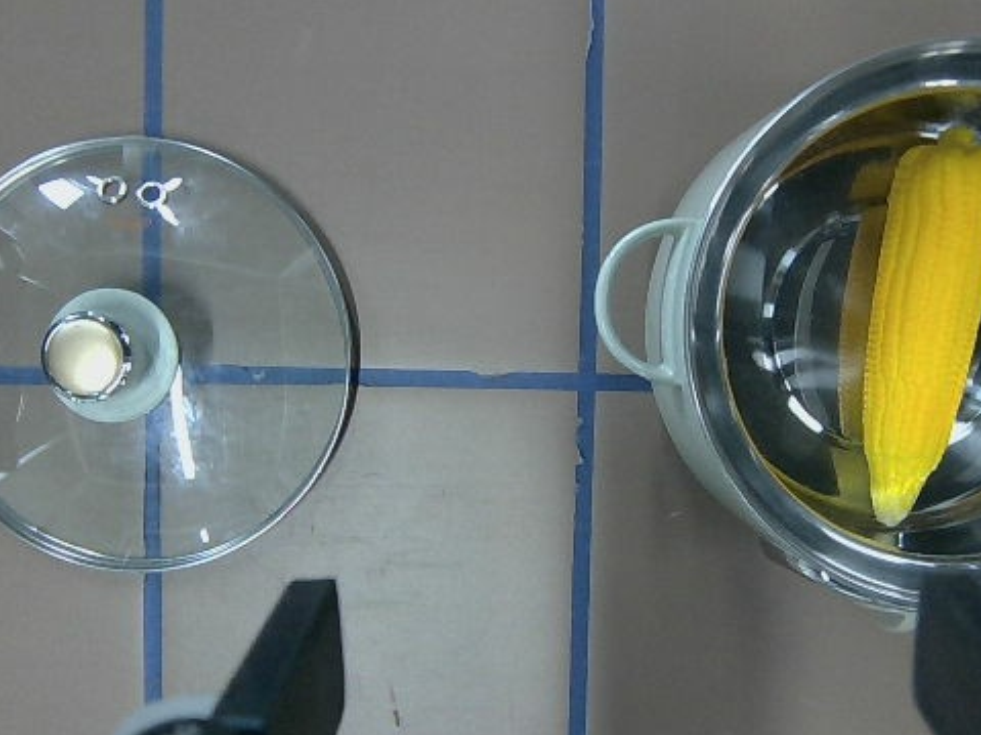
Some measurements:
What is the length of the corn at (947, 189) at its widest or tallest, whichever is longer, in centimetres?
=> 18.6
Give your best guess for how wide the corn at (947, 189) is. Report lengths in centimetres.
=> 4.7
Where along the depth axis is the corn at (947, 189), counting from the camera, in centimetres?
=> 43.5
